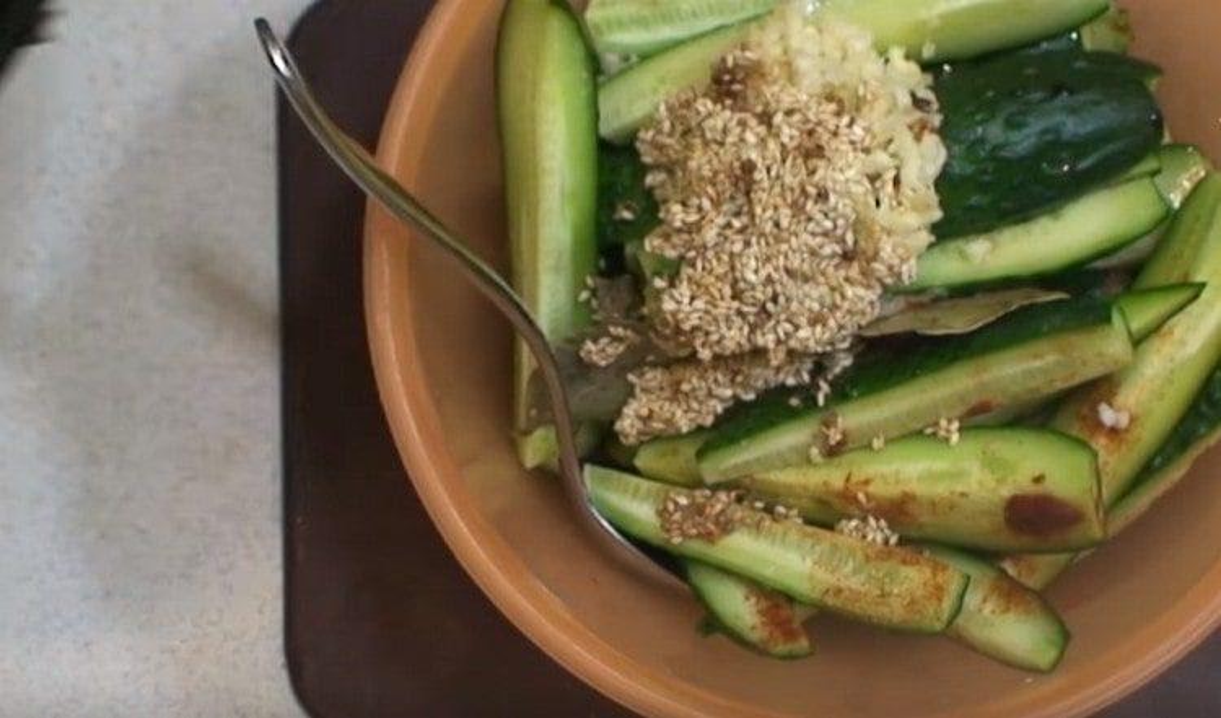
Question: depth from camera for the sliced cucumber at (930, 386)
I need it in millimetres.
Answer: 571 mm

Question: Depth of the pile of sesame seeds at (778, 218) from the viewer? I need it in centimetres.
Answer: 55.2 cm

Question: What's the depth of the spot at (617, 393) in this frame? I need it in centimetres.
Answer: 59.1 cm

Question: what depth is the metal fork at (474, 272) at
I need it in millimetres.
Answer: 539 mm

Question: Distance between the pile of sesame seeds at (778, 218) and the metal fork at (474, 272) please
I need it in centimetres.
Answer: 7.6 cm

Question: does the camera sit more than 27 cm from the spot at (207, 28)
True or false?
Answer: true

